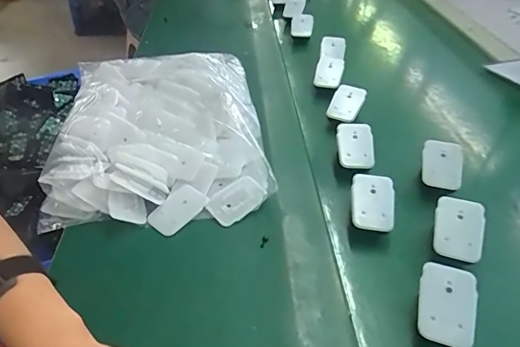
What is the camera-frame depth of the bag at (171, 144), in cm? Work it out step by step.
Opposite edges: (39, 179), (276, 179)
Actual size parallel to the image plane ≈ 32.8 cm
Apparent size = 276 − 39 = 237 px
Focal length ≈ 430 px
Depth = focal length × actual size ÷ apparent size = 430 × 32.8 ÷ 237 = 59.5 cm
